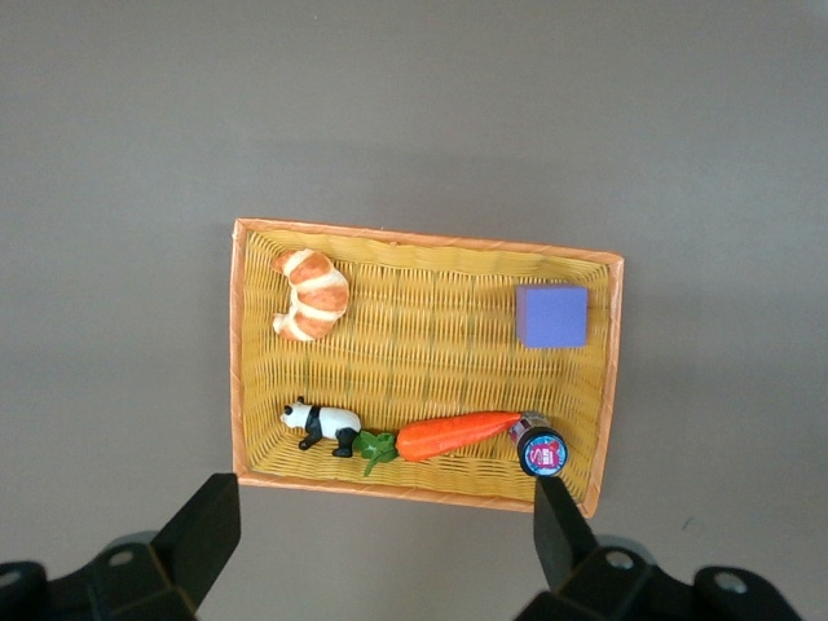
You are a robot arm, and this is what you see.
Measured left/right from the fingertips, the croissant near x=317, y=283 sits 0.09 m left.
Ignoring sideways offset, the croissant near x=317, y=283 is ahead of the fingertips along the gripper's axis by 0.36 m.
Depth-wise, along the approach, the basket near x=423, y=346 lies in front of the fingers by 0.41 m.
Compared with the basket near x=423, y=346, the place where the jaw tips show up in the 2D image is lower.
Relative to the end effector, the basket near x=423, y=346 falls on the right.
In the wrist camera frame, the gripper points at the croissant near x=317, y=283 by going up.
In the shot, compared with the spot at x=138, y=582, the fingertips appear higher.
